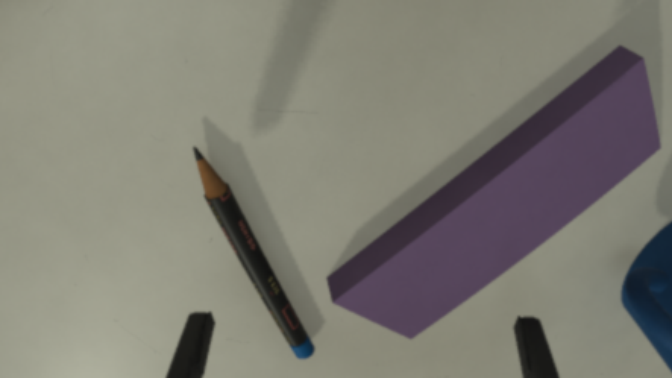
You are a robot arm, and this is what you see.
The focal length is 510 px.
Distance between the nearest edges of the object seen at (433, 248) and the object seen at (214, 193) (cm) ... 1.5
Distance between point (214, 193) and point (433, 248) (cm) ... 7.4
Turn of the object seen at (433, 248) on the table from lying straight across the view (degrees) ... 41
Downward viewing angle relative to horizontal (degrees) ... 57
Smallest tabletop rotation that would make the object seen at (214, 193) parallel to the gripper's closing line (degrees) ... 74
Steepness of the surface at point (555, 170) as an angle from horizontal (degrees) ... 14
